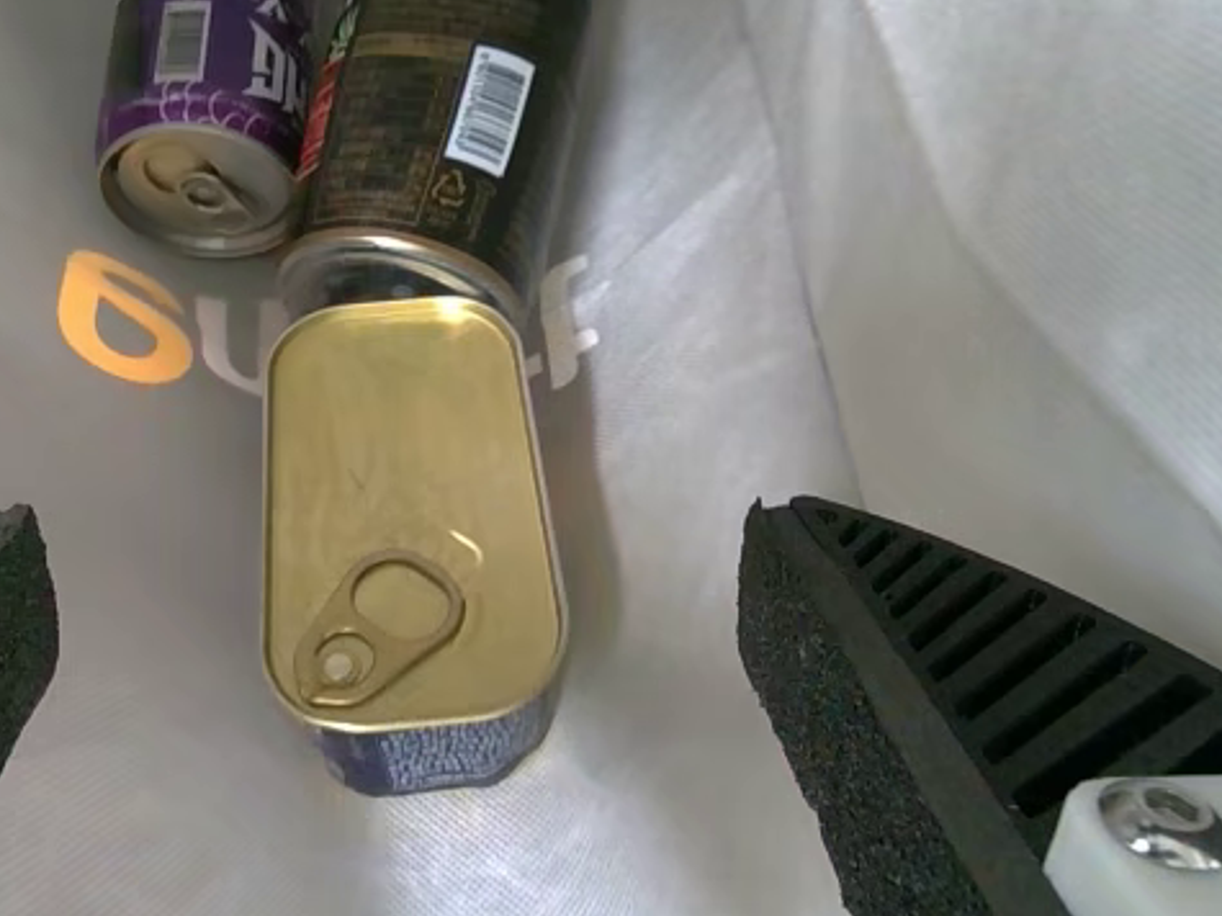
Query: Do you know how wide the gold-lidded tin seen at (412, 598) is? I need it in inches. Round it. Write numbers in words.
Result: two inches
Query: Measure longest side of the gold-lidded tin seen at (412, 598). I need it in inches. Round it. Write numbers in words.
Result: four inches
